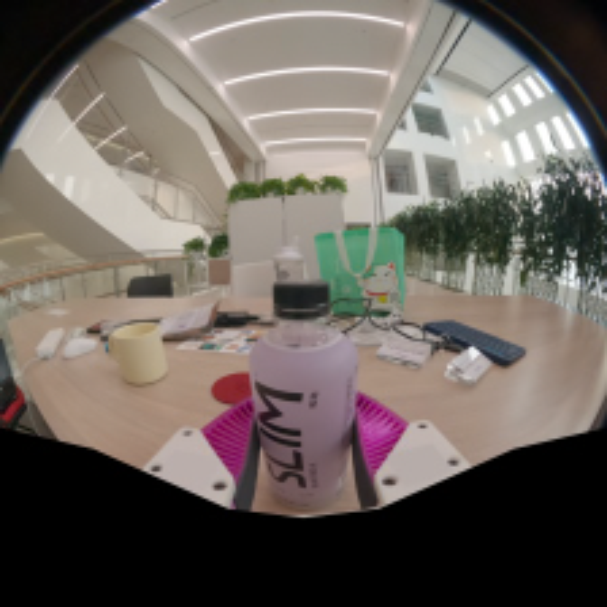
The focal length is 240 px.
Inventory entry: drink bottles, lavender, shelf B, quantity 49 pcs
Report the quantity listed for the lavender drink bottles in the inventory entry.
49 pcs

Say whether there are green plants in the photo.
Yes, there are green plants in the background.

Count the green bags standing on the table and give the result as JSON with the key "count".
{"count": 1}

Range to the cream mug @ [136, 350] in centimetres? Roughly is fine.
About 30 centimetres.

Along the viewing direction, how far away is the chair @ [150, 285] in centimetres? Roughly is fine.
161 centimetres.

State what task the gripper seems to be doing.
Grasping a bottle on a table

